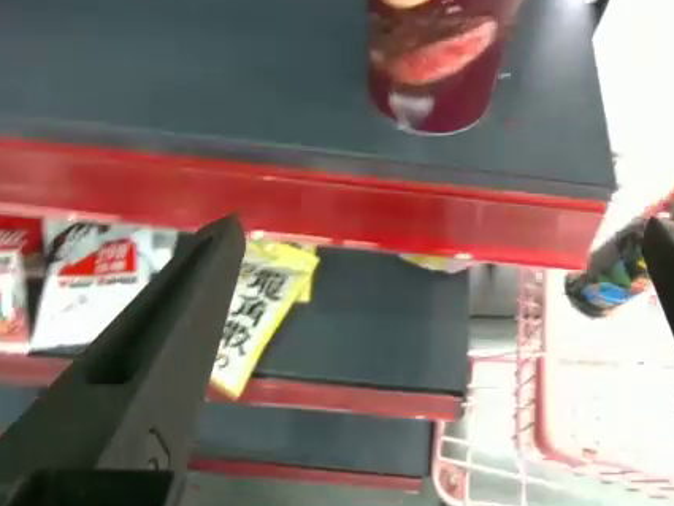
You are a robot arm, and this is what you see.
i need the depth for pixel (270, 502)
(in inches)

40 in

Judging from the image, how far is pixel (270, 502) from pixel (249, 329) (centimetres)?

55 cm

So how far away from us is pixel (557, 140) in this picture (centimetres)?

24 cm

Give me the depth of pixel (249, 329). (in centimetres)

62 cm

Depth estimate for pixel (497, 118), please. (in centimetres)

25 cm

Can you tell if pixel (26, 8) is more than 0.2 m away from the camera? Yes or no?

yes

